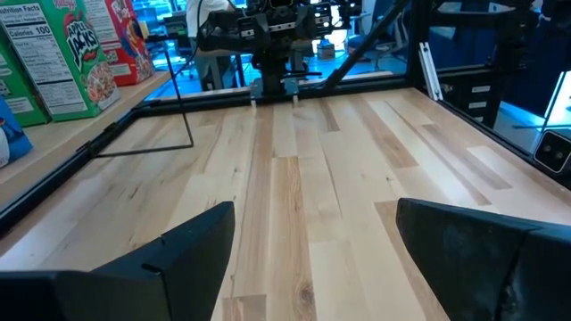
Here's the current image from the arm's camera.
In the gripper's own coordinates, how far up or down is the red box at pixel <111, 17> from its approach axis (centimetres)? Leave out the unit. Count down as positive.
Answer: -10.7
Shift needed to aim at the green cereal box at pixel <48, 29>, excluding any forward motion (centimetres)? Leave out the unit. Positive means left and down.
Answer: [+22.7, -8.1]
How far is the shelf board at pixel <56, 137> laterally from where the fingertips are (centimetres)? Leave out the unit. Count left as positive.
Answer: +22.0
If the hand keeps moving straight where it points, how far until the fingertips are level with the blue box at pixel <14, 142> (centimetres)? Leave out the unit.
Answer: 11.7
